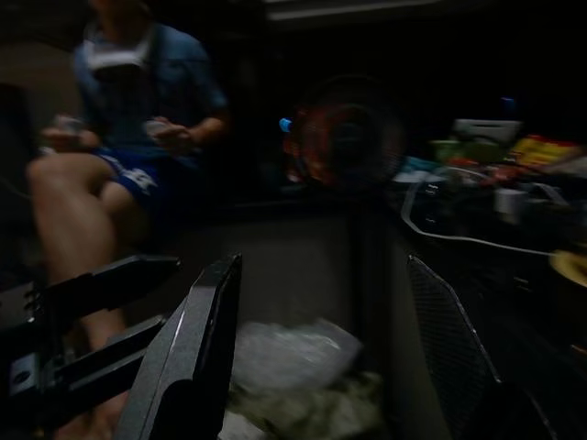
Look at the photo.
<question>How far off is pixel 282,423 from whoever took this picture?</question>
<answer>83.9 cm</answer>
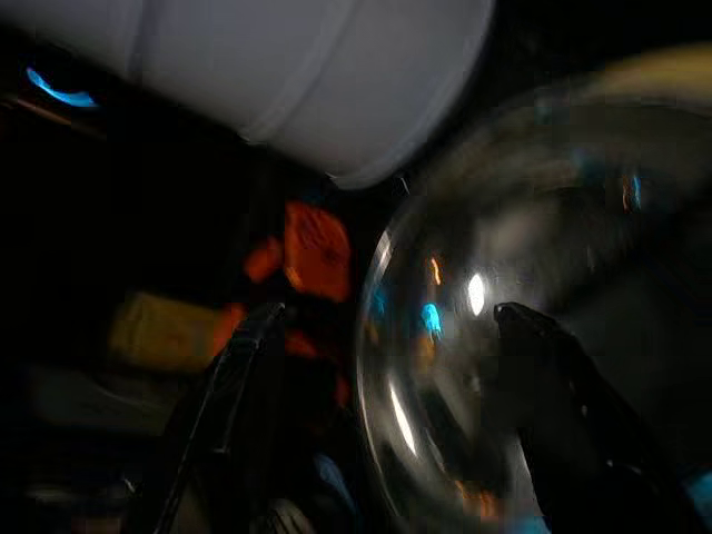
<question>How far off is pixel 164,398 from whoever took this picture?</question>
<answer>33.9 cm</answer>
